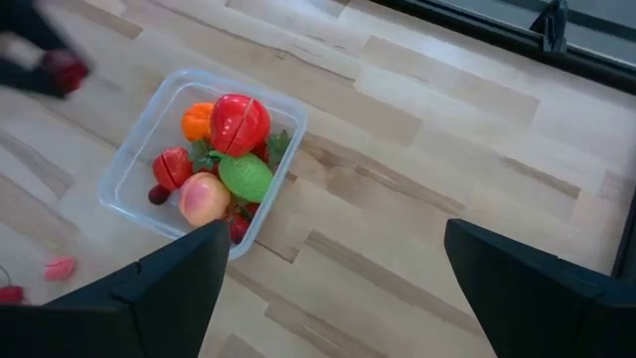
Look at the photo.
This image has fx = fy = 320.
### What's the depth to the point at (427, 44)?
42.1 centimeters

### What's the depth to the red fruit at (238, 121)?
30.8 centimeters

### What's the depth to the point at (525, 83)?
39.1 centimeters

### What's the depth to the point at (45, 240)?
37.2 centimeters

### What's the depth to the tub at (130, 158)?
33.6 centimeters

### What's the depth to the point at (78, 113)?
42.8 centimeters

